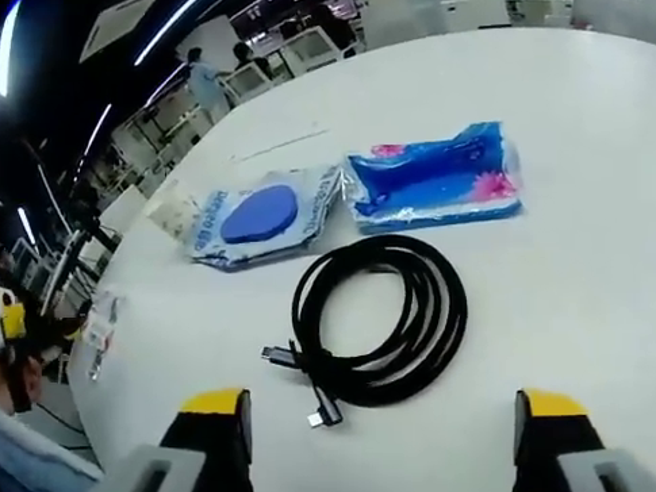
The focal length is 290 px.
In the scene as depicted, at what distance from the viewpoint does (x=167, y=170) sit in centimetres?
430.8

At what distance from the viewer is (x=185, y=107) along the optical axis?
447.6cm

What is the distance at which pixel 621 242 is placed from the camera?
11.0 centimetres

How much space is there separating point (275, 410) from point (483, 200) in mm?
204

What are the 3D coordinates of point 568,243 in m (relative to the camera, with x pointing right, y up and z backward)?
(0.150, 0.004, -0.133)

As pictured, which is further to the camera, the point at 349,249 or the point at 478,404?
the point at 349,249

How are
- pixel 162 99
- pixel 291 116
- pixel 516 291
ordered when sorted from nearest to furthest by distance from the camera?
pixel 516 291 → pixel 291 116 → pixel 162 99

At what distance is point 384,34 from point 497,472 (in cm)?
164.5

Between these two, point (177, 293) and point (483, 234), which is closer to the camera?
point (483, 234)

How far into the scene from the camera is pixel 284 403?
6.37 inches

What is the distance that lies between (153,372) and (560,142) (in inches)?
18.75

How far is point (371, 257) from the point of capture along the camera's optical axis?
190 mm

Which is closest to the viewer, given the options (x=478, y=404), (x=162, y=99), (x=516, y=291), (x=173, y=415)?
(x=478, y=404)

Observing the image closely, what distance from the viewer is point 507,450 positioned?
86mm

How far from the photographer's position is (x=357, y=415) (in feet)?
0.447

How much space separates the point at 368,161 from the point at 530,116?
19.2 cm

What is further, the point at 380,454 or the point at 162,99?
the point at 162,99

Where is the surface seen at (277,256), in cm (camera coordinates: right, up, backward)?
(-4.5, -0.9, -25.5)

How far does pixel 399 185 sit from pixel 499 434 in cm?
19.0

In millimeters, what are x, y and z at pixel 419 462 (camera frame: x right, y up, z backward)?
(40, -106, -104)

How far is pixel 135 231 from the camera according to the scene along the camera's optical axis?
0.674 metres

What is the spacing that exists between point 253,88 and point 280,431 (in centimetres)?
324.1

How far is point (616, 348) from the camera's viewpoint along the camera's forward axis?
82 mm
